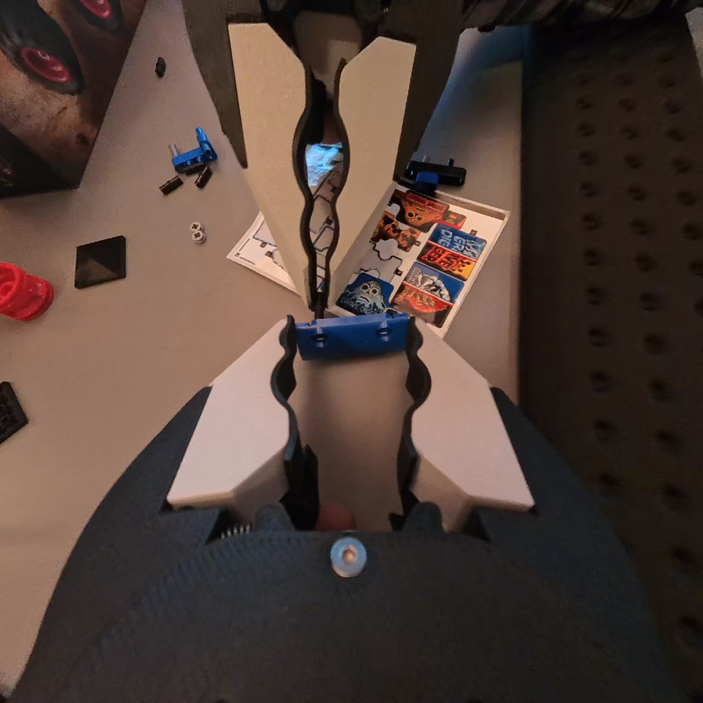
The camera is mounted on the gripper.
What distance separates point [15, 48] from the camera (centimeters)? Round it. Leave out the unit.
18
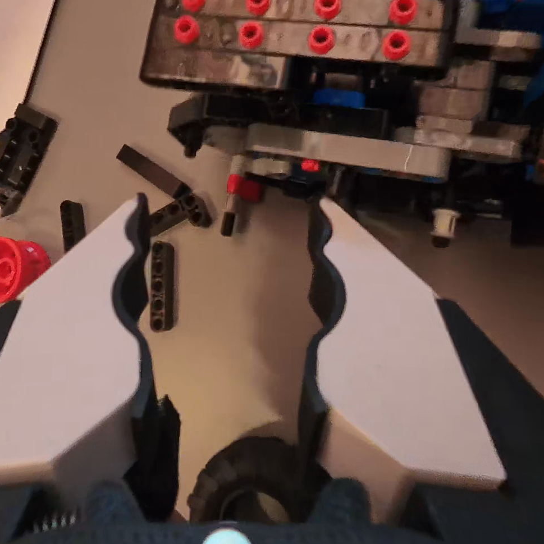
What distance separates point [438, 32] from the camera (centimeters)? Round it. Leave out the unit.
10
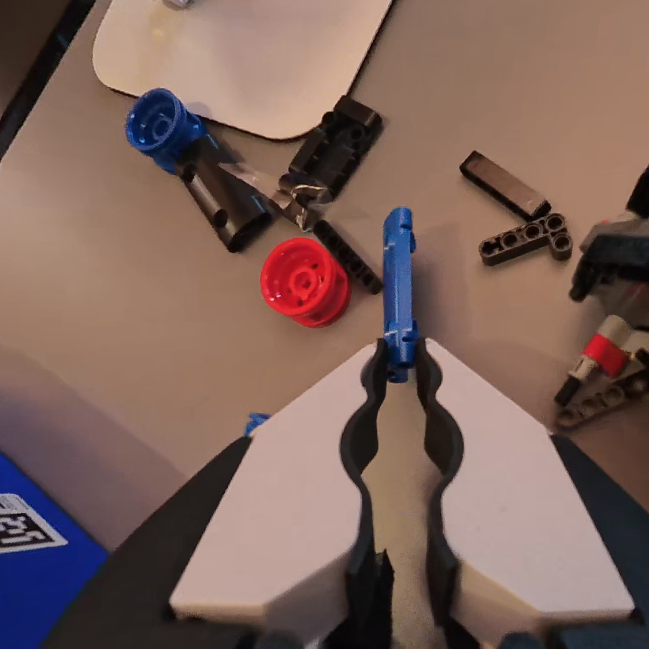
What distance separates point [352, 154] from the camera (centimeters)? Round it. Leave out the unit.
21
